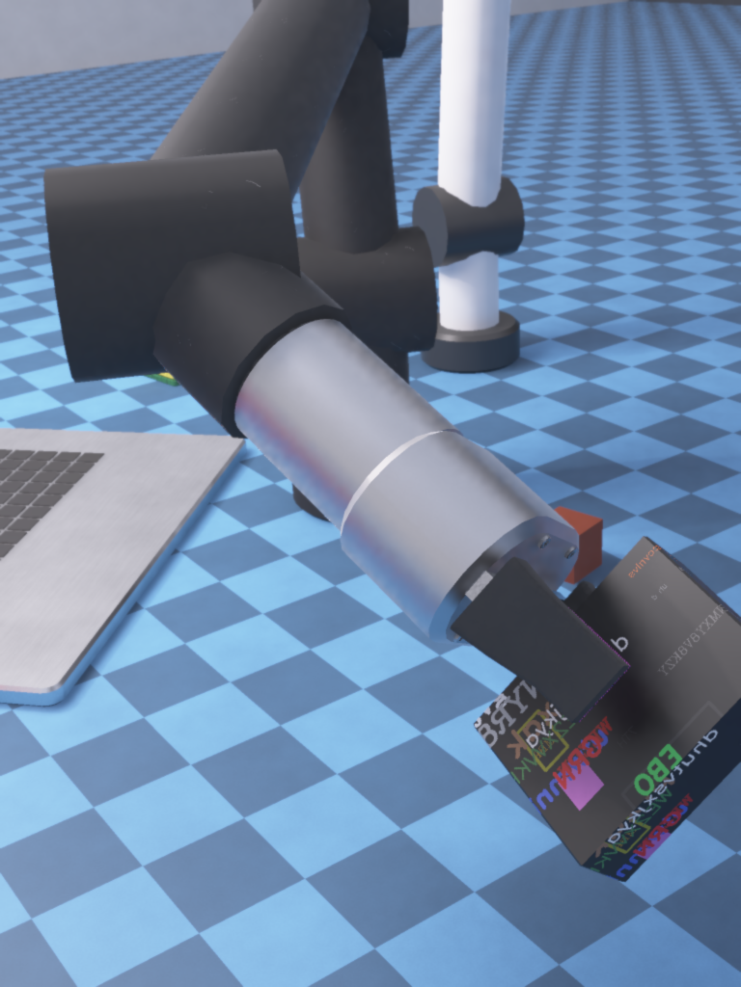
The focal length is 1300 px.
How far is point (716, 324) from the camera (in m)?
1.228
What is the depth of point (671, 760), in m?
0.387
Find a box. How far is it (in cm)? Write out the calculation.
Location: (639, 724)
Edges: (541, 814), (729, 607)
Size in pixels = sqrt((729 - 541)^2 + (814 - 607)^2) = 280 px
True size ≈ 8.7 cm
Depth = focal length * true size / size in pixels = 1300 * 8.7 / 280 = 40.4 cm
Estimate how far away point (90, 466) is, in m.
0.961
